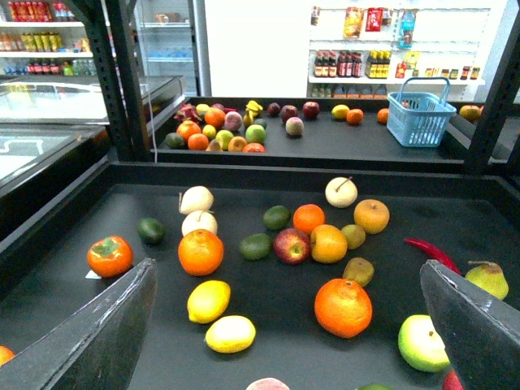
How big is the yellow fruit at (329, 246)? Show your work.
Actual span ≈ 9.0 cm
Opposite edges: (329, 224), (329, 262)
Span in the image = 262 - 224 = 38 px
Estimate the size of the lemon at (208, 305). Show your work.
Actual span ≈ 7.8 cm
Opposite edges: (208, 280), (208, 322)
Span in the image = 322 - 280 = 42 px
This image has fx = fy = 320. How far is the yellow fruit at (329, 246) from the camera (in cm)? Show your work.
Depth = focal length · actual span / span in the image = 320 · 9.0 / 38 = 75.8 cm
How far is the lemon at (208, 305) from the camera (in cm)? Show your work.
Depth = focal length · actual span / span in the image = 320 · 7.8 / 42 = 59.4 cm
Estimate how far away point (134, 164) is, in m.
1.02
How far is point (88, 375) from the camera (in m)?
0.07
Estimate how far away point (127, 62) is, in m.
0.94
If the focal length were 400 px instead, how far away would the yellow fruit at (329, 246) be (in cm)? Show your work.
Depth = focal length · actual span / span in the image = 400 · 9.0 / 38 = 94.7 cm
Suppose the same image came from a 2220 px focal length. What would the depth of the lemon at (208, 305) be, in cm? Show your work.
Depth = focal length · actual span / span in the image = 2220 · 7.8 / 42 = 412.3 cm
